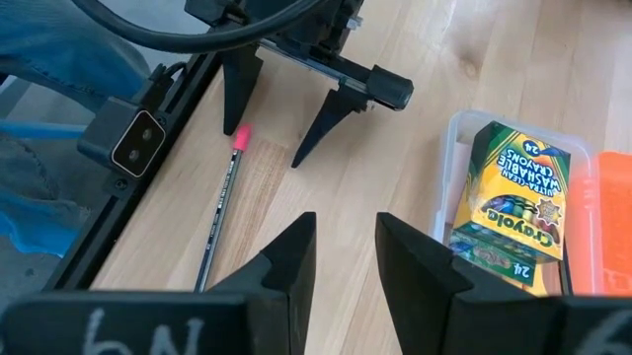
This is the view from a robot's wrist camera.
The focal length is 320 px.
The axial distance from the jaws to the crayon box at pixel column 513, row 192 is 131mm.
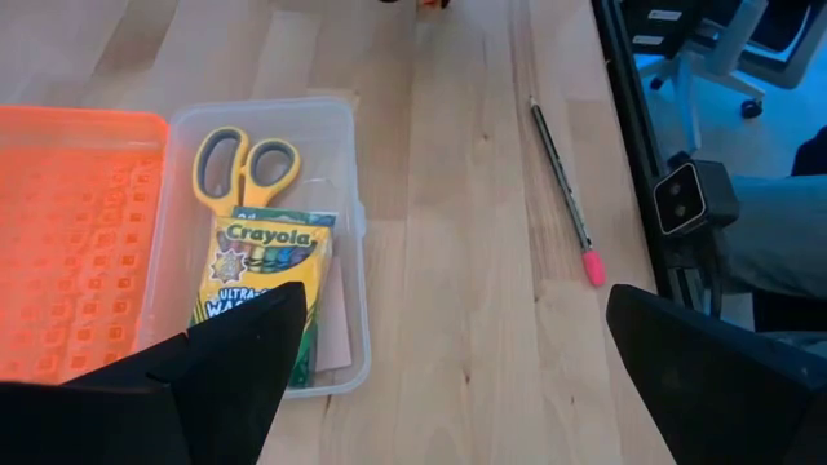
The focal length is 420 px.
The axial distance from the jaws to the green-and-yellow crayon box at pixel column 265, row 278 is 130mm.
